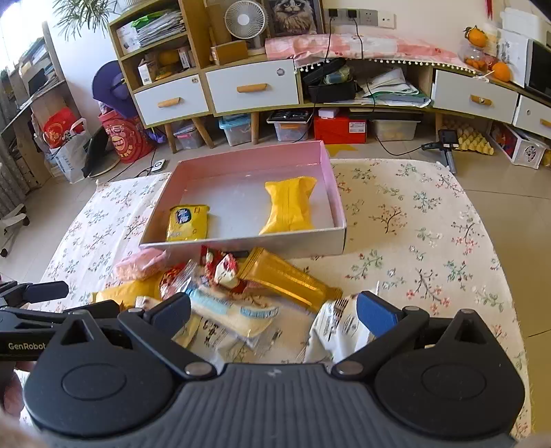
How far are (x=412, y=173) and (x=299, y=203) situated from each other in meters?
0.224

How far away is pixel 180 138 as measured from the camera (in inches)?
46.48

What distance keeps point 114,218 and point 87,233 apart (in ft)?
0.241

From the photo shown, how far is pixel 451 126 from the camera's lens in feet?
2.979

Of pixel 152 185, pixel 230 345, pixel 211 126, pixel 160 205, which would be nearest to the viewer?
pixel 230 345

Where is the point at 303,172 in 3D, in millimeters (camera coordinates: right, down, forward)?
(50, -100, 406)

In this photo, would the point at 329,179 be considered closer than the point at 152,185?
Yes

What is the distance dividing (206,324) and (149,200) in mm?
296

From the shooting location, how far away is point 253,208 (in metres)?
0.366

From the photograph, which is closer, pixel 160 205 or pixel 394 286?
pixel 394 286

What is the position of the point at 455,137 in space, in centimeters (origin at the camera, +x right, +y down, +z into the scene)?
(71.0, -37.8, 75.9)

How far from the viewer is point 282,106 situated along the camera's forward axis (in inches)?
37.45

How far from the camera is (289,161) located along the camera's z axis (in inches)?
16.30

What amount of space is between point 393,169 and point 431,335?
0.369 metres

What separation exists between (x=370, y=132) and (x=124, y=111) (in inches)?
47.33

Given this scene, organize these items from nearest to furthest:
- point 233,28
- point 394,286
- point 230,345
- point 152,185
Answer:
point 230,345 → point 394,286 → point 152,185 → point 233,28

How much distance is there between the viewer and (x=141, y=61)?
858 mm

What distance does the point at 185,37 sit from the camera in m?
0.789

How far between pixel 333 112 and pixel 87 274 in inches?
39.62

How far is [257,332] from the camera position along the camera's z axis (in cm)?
20.8

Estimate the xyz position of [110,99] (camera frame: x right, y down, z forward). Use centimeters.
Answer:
(-81.6, -67.7, 95.8)

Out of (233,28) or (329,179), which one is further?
(233,28)

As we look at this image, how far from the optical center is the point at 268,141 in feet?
3.704
